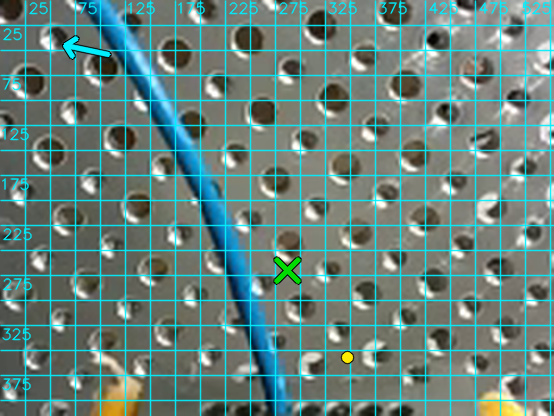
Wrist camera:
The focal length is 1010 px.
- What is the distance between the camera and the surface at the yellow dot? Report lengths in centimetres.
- approx. 30.7 centimeters
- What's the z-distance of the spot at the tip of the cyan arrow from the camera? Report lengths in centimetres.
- approx. 27.4 centimeters
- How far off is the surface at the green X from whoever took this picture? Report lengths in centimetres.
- approx. 29.7 centimeters
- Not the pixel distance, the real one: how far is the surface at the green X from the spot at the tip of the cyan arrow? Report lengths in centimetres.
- approx. 8.8 centimeters
